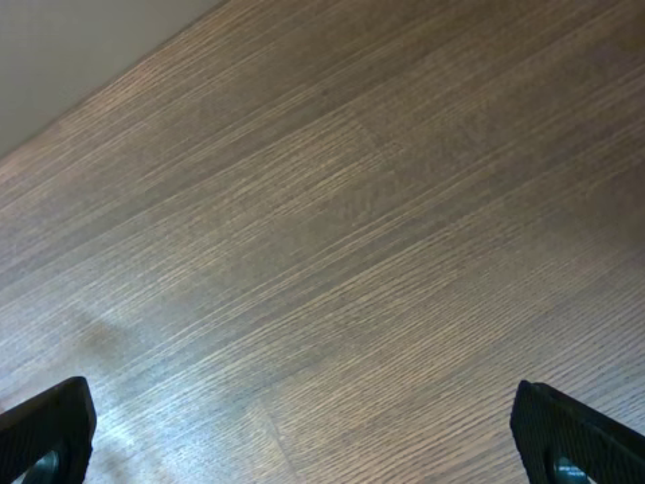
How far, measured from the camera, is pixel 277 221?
1.086ft

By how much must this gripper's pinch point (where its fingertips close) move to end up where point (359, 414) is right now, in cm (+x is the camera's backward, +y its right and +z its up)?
(-20.8, 2.8, -8.5)

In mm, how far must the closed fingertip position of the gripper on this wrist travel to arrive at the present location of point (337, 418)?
228

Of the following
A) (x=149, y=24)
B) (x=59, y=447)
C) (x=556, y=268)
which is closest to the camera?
(x=59, y=447)

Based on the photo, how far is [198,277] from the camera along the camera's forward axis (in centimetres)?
33.2

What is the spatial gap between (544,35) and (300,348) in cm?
29.5

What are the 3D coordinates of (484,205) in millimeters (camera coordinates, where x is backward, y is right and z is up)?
(-314, 116, 26)

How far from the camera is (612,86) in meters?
0.315

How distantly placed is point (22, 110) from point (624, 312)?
46.6cm

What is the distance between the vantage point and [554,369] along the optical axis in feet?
0.959

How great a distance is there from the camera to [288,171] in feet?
1.102

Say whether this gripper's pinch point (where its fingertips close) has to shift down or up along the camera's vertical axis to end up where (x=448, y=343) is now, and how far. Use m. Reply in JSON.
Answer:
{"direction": "down", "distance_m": 0.036}

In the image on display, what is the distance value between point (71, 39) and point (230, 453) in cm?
31.7

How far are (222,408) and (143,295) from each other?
106 mm

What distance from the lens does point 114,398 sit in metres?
0.327

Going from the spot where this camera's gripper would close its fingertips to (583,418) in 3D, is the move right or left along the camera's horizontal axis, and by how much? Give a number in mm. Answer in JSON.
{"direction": "right", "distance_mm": 47}

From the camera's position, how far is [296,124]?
341 millimetres

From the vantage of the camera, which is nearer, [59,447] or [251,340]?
[59,447]

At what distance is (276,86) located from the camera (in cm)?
34.7

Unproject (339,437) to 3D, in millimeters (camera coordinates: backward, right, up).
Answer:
(-303, 12, -136)

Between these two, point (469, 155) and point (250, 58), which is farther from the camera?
point (250, 58)

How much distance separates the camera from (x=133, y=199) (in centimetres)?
34.9

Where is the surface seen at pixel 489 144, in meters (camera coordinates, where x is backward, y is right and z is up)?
(-0.320, 0.122, 0.071)

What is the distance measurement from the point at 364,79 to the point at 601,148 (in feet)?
0.581

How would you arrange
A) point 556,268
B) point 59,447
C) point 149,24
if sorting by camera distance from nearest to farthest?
point 59,447
point 556,268
point 149,24

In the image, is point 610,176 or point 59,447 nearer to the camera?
point 59,447

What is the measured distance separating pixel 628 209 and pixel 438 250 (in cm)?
13.1
